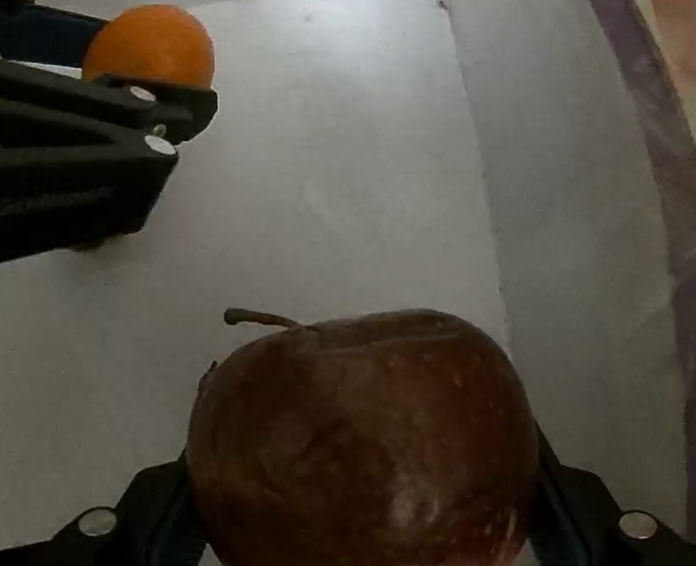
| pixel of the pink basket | not in this picture |
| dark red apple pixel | (366, 475) |
